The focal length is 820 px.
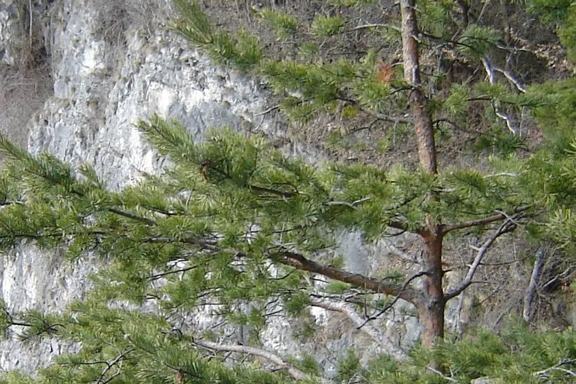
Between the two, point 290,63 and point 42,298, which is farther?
point 42,298

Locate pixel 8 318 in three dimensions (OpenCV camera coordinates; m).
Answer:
(-1.52, 0.69, 4.25)

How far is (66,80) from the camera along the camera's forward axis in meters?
17.0

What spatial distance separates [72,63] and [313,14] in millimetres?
6165

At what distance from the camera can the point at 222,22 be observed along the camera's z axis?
1344cm

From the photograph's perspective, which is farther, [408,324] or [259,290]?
[408,324]

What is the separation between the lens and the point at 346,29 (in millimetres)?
4615

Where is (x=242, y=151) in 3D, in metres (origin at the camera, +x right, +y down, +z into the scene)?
(-0.19, -0.16, 3.28)

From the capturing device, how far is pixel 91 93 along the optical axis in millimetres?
16048

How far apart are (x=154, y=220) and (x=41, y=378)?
47.8 inches

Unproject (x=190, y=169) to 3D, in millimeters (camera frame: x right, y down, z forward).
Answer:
(-409, -94, 3426)

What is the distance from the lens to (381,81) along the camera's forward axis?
4.31 meters

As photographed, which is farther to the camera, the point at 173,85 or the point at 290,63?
the point at 173,85

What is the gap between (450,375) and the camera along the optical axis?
156 inches

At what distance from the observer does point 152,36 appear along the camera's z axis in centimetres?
1451

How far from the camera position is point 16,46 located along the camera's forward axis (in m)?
19.4

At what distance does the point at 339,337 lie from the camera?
9680 millimetres

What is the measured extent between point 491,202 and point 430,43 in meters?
1.56

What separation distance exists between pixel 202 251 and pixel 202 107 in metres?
9.22

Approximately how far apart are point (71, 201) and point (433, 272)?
6.18ft

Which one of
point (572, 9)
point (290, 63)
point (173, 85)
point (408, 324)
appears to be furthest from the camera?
point (173, 85)

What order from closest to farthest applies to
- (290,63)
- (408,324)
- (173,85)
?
1. (290,63)
2. (408,324)
3. (173,85)

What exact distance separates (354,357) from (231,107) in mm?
8460
